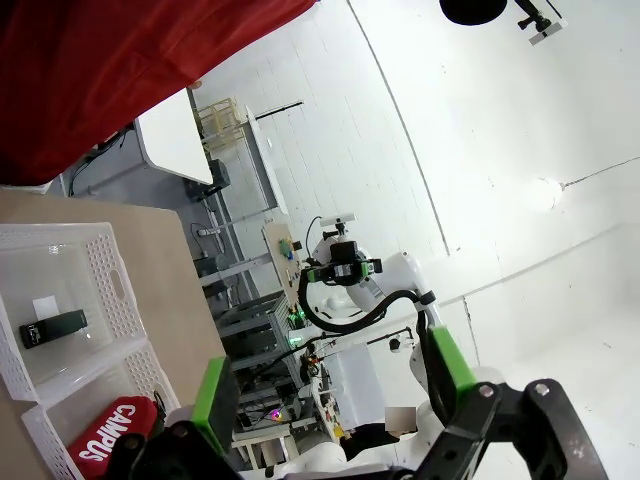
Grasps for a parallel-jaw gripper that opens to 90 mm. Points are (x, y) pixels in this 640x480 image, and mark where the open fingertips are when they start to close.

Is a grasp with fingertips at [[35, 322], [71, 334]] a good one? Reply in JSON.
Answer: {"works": false, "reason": "too_narrow"}

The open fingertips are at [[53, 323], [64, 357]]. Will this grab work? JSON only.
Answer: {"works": false, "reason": "finger_hits_object"}

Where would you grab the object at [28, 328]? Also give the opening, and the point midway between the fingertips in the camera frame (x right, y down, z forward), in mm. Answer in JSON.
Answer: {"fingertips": [[48, 311], [59, 345]], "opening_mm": 51, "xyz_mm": [-380, 118, 412]}

